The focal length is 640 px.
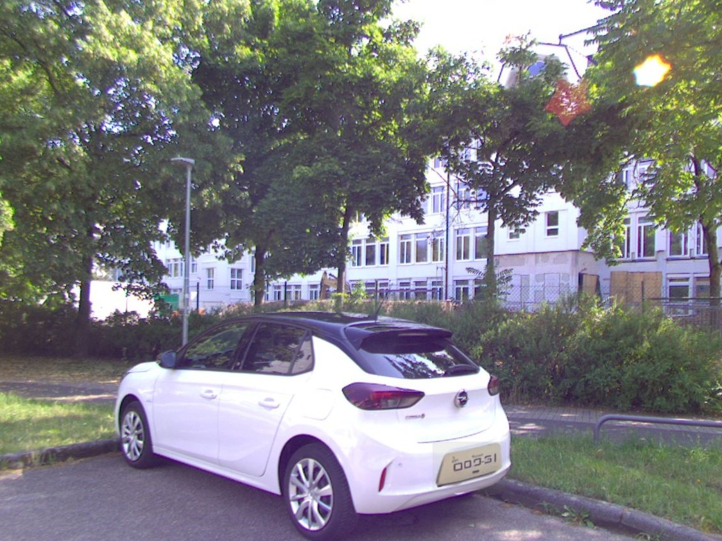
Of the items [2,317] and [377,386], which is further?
[2,317]

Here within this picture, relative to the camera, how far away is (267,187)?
14.1 meters

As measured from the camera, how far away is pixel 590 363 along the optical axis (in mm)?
10857

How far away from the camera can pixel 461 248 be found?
54.2 m

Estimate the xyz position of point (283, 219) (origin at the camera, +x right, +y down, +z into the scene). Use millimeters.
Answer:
(-1622, -1029, 13577)

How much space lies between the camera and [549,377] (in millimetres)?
11187

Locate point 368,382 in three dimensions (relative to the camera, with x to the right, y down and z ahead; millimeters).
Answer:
(51, 667, 3881)

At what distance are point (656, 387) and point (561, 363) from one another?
4.93ft

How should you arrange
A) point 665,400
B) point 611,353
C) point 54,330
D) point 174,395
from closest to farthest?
point 174,395 < point 665,400 < point 611,353 < point 54,330

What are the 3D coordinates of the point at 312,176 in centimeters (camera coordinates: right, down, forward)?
(-99, -187, 1339)

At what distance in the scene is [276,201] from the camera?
1382 centimetres

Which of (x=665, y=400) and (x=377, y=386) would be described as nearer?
(x=377, y=386)

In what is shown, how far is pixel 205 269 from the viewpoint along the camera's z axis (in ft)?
254

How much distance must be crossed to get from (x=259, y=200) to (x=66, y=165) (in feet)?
17.5

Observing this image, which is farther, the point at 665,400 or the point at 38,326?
the point at 38,326

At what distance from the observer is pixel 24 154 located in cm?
1475

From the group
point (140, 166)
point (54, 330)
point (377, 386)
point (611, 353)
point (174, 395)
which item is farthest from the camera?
point (54, 330)

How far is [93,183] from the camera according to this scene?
14.8 m

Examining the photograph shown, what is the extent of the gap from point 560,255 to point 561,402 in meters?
34.5

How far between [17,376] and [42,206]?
151 inches

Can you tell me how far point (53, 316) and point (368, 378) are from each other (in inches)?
716

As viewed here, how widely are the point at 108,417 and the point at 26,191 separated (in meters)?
9.56

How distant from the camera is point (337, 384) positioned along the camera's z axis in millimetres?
3896
